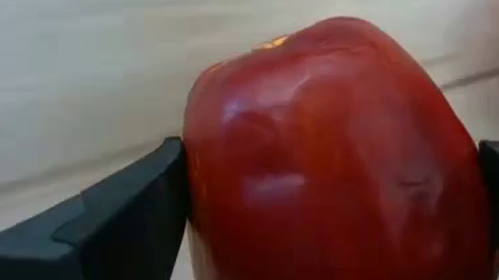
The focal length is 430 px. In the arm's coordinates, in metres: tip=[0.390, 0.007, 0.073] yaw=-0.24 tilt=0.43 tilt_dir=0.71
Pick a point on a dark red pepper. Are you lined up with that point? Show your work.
Dark red pepper: at (334, 174)
Where the gripper would land: (337, 158)
Error right in the image: about -0.009 m
Error up in the image: about 0.001 m
Image right, in the arm's axes = (cos(yaw), sin(yaw)) = (cos(-0.24), sin(-0.24)) = (0.971, -0.238)
Image up, in the arm's axes = (-sin(yaw), cos(yaw)) = (0.238, 0.971)
Move = error right * image right + error up * image up = -0.009 * (0.971, -0.238) + 0.001 * (0.238, 0.971) = (-0.009, 0.003) m
Target = tip + move = (0.390, 0.007) + (-0.009, 0.003) = (0.381, 0.010) m
Length of the move = sqrt((-0.009)^2 + 0.003^2) = 0.009 m
Lined up (within 0.02 m)? 0.009 < 0.02, so yes
